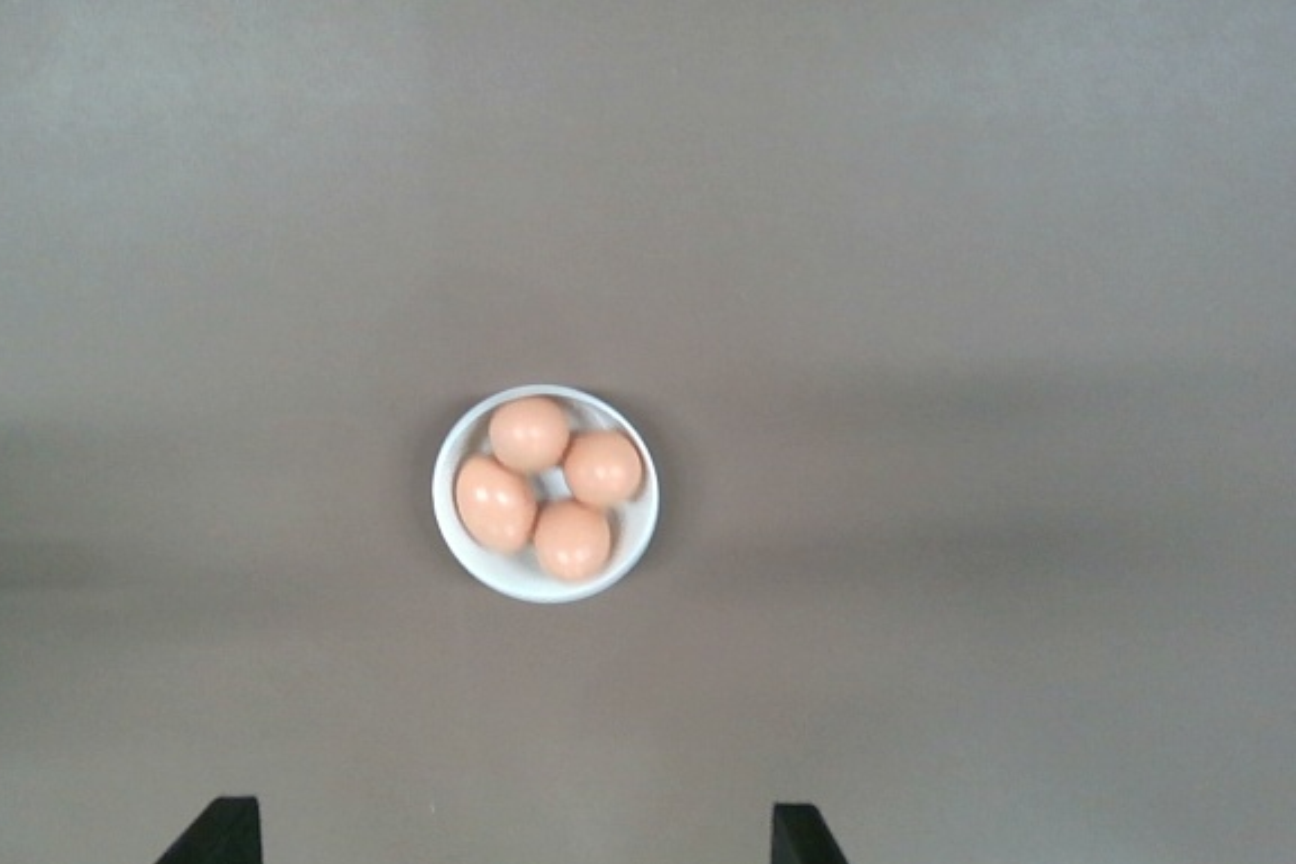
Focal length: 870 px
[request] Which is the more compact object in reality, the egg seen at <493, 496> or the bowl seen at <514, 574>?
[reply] The egg
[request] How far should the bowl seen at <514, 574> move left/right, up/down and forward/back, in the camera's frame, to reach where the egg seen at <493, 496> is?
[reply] 0.9 cm to the left, 4.3 cm up, 1.8 cm back
